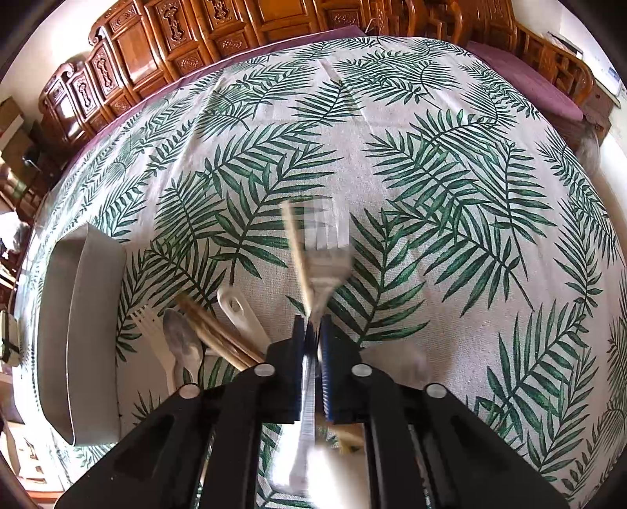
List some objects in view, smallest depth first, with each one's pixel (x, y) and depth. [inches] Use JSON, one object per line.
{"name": "wooden chopstick", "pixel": [206, 336], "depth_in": 5.5}
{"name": "metal spoon", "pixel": [185, 345], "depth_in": 5.8}
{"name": "white plastic utensil", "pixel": [233, 302], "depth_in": 5.9}
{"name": "wooden chopstick", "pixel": [185, 303], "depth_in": 6.1}
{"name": "beige plastic fork", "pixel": [148, 322], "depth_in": 6.2}
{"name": "wooden chopstick", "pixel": [294, 236], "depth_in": 6.4}

